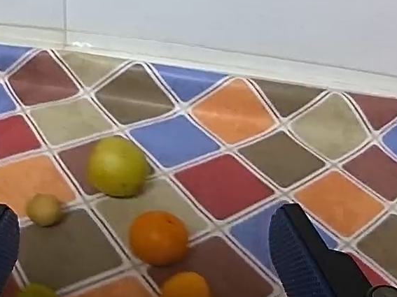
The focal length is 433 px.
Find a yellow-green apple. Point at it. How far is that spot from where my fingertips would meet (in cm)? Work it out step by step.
Where the fingertips would meet: at (147, 210), depth ≈ 12.9 cm
Yellow-green apple: at (115, 165), depth ≈ 33.5 cm
Forward = object depth - fingertip depth = 33.5 - 12.9 = 20.6 cm
Right of the fingertips ≈ -2.4 cm
Down from the fingertips ≈ 2.2 cm
Total distance = √(forward² + right² + down²) = √(20.6² + (-2.4)² + 2.2²) = 20.9 cm
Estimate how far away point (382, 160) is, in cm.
41.1
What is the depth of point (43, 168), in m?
0.378
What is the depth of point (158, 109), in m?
0.469
